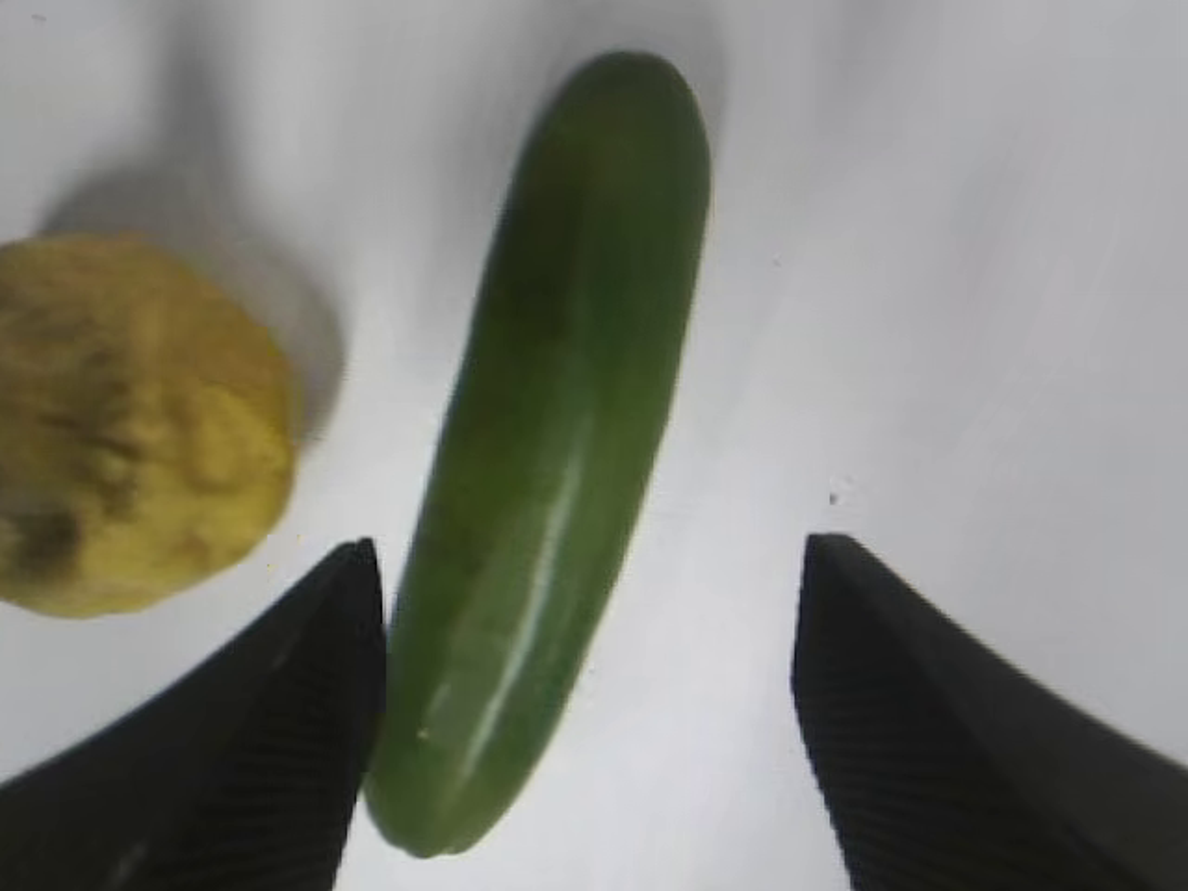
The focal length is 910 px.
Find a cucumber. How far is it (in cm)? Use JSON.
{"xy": [563, 394], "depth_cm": 17.5}
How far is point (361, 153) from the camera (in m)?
0.200
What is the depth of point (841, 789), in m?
0.105
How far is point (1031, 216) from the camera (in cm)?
20.5
